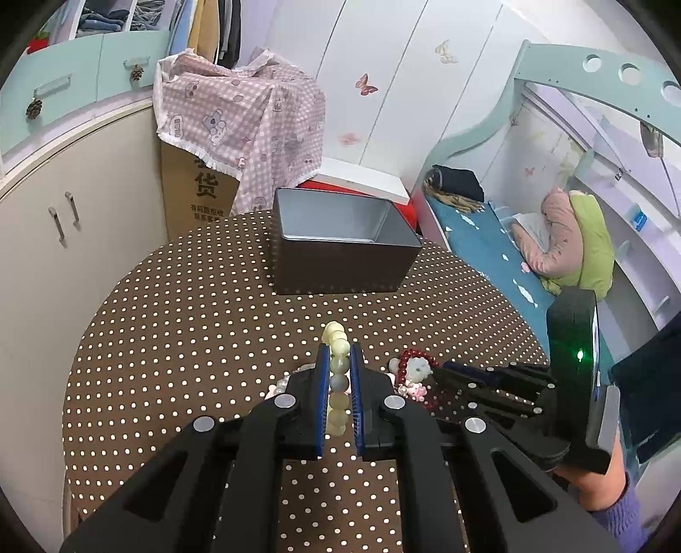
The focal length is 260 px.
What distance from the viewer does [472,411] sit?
0.157 metres

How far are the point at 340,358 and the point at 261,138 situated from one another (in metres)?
0.757

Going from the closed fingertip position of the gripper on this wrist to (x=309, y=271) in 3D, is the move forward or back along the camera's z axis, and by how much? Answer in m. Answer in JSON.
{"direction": "forward", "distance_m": 0.110}

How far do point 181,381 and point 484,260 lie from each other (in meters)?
1.167

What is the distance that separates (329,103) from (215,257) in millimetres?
1367

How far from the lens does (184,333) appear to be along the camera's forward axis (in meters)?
0.194

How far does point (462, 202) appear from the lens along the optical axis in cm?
130.5

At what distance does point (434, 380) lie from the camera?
0.230m

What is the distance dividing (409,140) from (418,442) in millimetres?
1619

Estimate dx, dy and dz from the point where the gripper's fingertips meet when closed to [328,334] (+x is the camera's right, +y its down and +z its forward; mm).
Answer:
(-7, -9, 9)

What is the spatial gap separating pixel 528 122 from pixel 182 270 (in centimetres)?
191.4

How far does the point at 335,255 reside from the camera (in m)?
0.233

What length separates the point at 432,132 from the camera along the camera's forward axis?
130.0 cm

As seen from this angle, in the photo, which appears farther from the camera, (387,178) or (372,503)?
(387,178)

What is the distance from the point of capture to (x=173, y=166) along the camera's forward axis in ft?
2.529

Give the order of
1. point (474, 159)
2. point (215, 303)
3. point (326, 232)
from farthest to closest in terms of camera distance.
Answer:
point (474, 159) → point (326, 232) → point (215, 303)

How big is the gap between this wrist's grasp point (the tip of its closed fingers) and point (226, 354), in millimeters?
116

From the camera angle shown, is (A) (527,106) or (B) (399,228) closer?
(B) (399,228)

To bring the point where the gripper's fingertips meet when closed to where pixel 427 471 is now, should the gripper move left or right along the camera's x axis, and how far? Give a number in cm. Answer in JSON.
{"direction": "right", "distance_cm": 2.1}

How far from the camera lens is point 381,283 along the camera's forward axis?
0.281 m

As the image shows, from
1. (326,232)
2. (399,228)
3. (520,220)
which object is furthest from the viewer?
(520,220)

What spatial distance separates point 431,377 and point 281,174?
0.908 meters

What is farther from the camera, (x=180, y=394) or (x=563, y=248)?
(x=563, y=248)

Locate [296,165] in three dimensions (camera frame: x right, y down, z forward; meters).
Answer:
(-0.207, -0.555, 1.123)

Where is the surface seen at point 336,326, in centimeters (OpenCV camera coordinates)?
(-0.3, 2.2, 14.3)

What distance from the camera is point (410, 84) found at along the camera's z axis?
110.1cm

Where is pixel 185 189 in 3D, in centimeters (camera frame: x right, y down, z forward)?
(-60.6, -37.4, 84.9)
